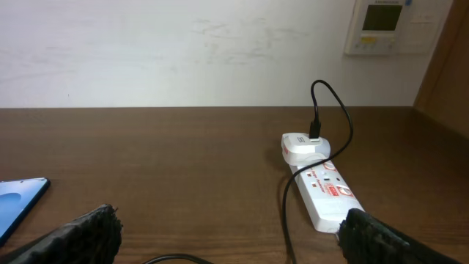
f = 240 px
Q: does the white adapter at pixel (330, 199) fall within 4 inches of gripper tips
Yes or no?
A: no
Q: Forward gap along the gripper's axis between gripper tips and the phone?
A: approximately 7.5 inches
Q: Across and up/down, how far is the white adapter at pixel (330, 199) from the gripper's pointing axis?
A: 4.9 inches right; 5.4 inches down
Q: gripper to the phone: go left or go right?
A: left
